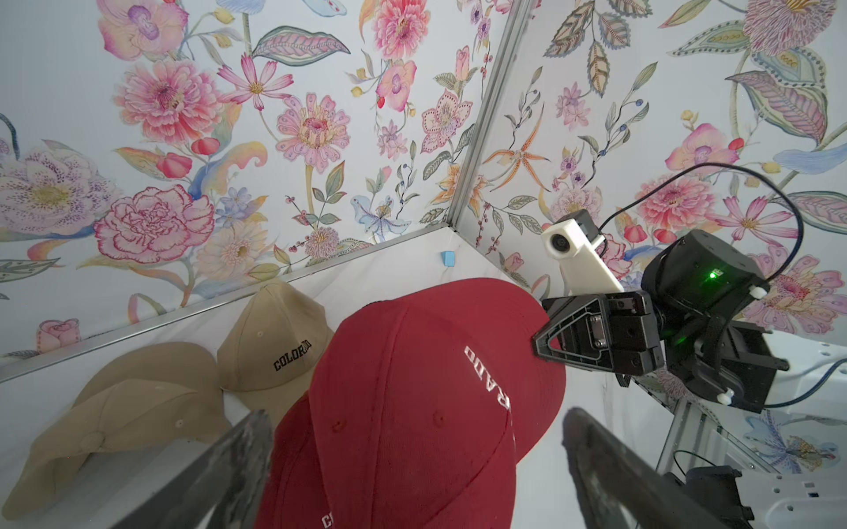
Which way should I jog the tool to line it up with the flatter tan cap at (136, 403), left or right? Answer in a sentence.
Answer: To grasp the flatter tan cap at (136, 403), the jaws have to slide left.
What's the remaining forward stroke to the flatter tan cap at (136, 403)? Give it in millimetres. Answer in a sentence.
Answer: Measured along the approach axis, the fingertips are short of the flatter tan cap at (136, 403) by 172 mm.
